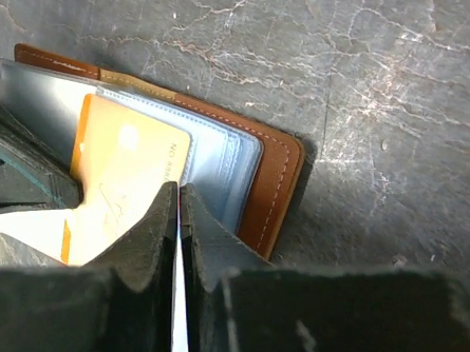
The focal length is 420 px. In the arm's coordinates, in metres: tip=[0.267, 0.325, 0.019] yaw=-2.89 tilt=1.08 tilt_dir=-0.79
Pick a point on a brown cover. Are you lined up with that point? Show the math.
Brown cover: pixel (283, 155)
Spot straight below the gripper: (198, 189)
Error right in the picture ≈ 0.039 m
Error up in the picture ≈ 0.015 m
Picture right, in the arm's axes = (cos(yaw), sin(yaw)) = (cos(-2.89), sin(-2.89)) = (-0.969, -0.249)
Picture up, in the arm's axes = (-sin(yaw), cos(yaw)) = (0.249, -0.969)
Move = error right × picture right + error up × picture up = 0.039 × (-0.969, -0.249) + 0.015 × (0.249, -0.969) = (-0.034, -0.024) m
Target = tip + move = (0.267, 0.325) + (-0.034, -0.024) = (0.233, 0.301) m
Length of the move = √((-0.034)² + (-0.024)²) = 0.042 m
Lined up (within 0.02 m)? 0.042 ≥ 0.02, so no
